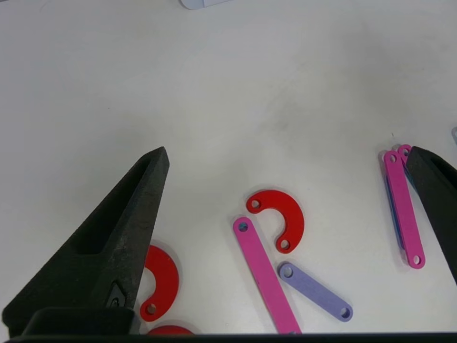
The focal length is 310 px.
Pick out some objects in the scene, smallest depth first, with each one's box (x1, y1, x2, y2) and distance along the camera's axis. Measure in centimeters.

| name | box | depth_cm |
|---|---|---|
| red curved plastic piece | [140, 245, 179, 322] | 28.2 |
| pink plastic strip | [233, 217, 301, 334] | 29.6 |
| purple plastic strip | [278, 262, 353, 322] | 30.7 |
| red curved plastic piece | [246, 190, 304, 253] | 31.2 |
| pink plastic strip | [384, 151, 425, 269] | 34.1 |
| pink plastic strip | [397, 144, 412, 165] | 35.5 |

